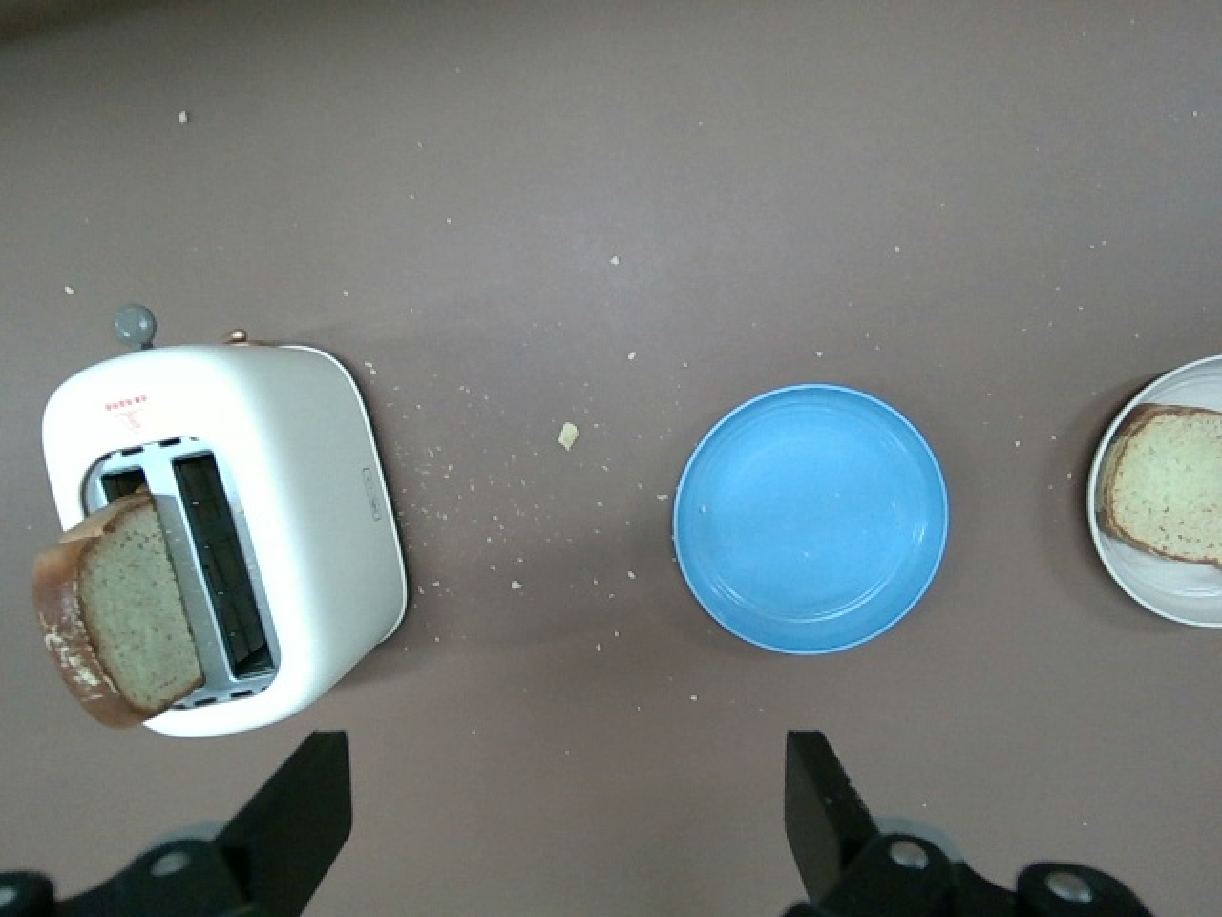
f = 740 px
Of the toaster at (249, 438) and the blue plate at (812, 514), the one farther from the camera is the blue plate.
The object referred to as the top bread slice at (107, 600) is roughly 10.3cm long.
The top bread slice at (107, 600) measures 7.3cm across.
In reality, the blue plate at (812, 514) is 19.7cm wide.
